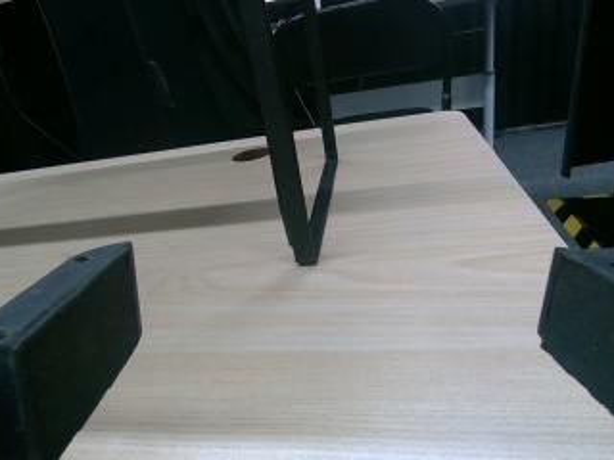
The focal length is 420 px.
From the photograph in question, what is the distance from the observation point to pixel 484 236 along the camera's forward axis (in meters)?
0.44

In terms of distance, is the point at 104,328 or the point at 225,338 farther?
the point at 225,338

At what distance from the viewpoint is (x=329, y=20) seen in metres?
1.17

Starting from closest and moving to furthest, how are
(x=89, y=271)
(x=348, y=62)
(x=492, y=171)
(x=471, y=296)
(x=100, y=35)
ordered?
(x=89, y=271), (x=471, y=296), (x=492, y=171), (x=348, y=62), (x=100, y=35)

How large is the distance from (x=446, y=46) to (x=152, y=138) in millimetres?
1618

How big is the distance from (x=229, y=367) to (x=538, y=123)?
280.1cm

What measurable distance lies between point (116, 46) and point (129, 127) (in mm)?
398

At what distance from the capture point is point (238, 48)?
8.280ft

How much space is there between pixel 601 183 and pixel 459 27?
108.4 cm

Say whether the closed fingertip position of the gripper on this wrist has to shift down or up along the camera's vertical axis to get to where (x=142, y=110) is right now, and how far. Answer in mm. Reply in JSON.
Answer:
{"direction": "up", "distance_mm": 642}

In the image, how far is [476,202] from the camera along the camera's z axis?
507 millimetres

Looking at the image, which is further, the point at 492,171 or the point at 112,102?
the point at 112,102

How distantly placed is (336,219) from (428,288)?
0.18m

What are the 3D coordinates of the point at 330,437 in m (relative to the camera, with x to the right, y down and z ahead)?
(0.015, 0.128, 0.256)

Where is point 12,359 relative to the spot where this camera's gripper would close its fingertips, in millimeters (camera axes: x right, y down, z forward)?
(-48, 12, -56)

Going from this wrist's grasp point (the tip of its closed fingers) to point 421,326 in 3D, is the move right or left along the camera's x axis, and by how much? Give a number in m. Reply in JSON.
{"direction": "right", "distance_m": 0.084}

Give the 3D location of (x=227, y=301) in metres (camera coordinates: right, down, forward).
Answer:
(-0.078, 0.070, 0.405)

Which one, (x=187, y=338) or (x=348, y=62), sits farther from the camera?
(x=348, y=62)

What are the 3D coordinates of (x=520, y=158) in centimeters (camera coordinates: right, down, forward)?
(116.9, -39.3, 229.5)

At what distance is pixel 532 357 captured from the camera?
0.29 metres

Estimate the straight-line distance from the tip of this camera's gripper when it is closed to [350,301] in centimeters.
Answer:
27.0

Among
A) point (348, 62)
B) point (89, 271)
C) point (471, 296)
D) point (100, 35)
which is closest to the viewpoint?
point (89, 271)

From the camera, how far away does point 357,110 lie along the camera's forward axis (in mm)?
2379

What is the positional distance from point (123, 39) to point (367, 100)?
130.6cm

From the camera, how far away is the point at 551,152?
7.529 feet

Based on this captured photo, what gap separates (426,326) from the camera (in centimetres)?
33.1

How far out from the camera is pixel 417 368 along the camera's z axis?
11.59 inches
